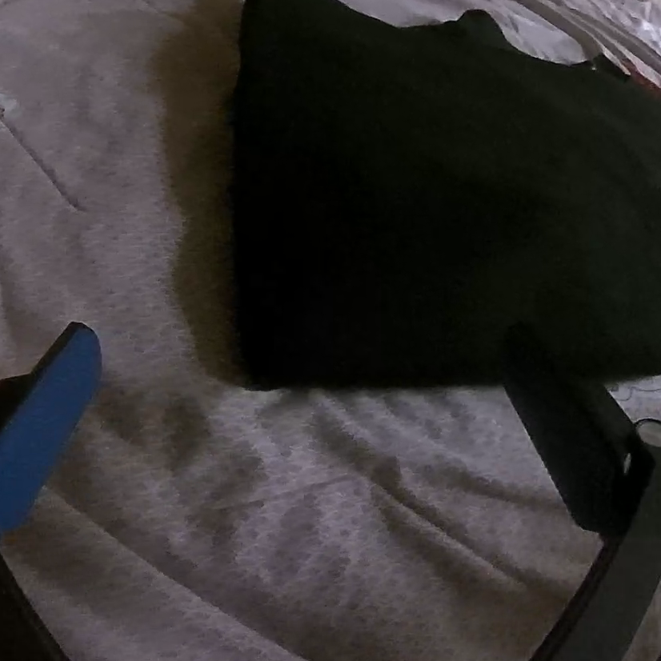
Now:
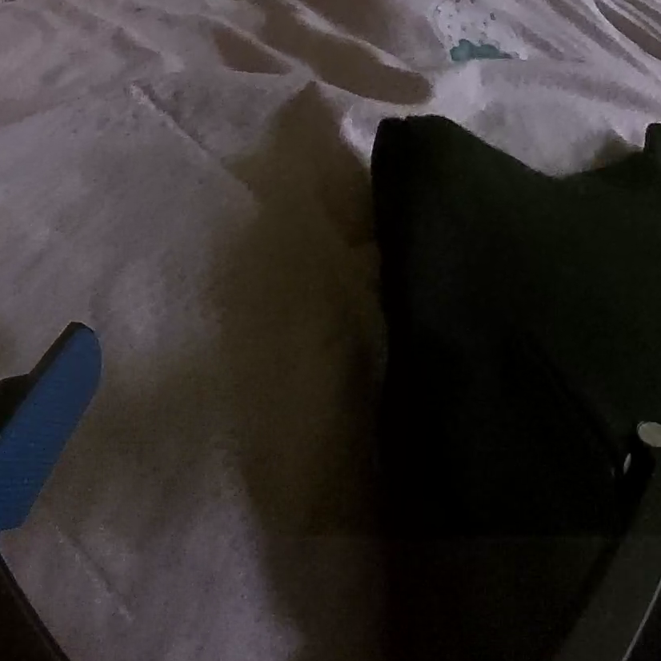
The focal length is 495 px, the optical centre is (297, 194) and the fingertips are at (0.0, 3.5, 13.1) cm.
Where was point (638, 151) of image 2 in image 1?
[450, 21]
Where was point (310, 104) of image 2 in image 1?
out of view
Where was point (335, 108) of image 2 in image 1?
out of view
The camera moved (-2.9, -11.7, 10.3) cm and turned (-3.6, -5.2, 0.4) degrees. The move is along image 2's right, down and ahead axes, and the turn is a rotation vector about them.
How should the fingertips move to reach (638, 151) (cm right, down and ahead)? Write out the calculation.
In image 1: (450, 21)
Lens distortion: too large to triangulate
Depth ~ 18.7 cm
Right of the camera ~ 15.7 cm
Down from the camera ~ -2.0 cm
From the fingertips = (right, down, depth) - fingertips = (15.7, -2.0, 18.7) - (0.0, 3.5, 13.1) = (15.7, -5.5, 5.6) cm
Would the fingertips close on that exact spot? no
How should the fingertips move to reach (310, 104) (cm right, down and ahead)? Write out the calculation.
In image 1: out of view, so can't triangulate
Depth ~ 17.6 cm
Right of the camera = (x - centre x) * depth / focal length = (310 - 297) * 17.6 / 495 = 0.5 cm
Down from the camera = (y - centre y) * depth / focal length = (104 - 194) * 17.6 / 495 = -3.2 cm
From the fingertips = (right, down, depth) - fingertips = (0.5, -3.2, 17.6) - (0.0, 3.5, 13.1) = (0.5, -6.7, 4.5) cm
Would the fingertips close on that exact spot? no
